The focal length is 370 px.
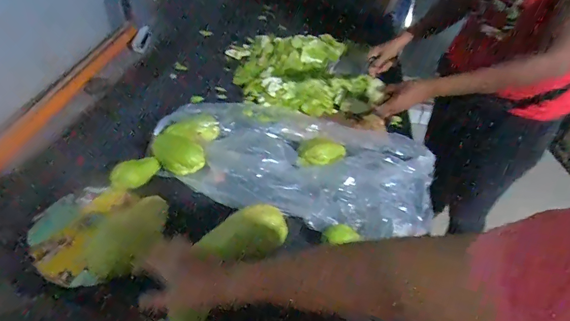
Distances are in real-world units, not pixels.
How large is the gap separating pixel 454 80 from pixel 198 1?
883mm

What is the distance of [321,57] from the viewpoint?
1144 millimetres

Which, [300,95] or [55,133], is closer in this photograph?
[55,133]

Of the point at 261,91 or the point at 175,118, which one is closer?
the point at 175,118

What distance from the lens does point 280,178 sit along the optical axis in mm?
715

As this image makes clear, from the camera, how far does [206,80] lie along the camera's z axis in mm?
1048

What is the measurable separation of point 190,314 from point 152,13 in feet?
2.77

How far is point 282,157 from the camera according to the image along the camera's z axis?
29.82 inches

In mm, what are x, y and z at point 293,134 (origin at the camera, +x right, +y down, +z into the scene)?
(21, -63, 890)

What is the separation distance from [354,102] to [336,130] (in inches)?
5.32

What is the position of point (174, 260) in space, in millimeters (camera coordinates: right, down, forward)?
(-167, 152, 565)

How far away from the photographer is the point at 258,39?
1312 mm

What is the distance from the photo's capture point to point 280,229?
58.9cm

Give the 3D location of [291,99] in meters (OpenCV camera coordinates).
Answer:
(0.017, -0.167, 1.013)

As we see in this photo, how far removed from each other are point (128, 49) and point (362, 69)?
0.67 meters

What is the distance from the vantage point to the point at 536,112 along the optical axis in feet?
2.61

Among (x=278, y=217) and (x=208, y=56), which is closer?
(x=278, y=217)

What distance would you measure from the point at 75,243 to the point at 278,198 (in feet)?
1.15

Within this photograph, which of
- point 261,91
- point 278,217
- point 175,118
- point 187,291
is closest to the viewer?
point 187,291

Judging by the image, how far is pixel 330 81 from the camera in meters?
1.11

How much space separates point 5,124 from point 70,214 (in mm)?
687

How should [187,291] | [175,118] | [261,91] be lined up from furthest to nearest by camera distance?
[261,91], [175,118], [187,291]

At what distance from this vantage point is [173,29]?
1053 mm
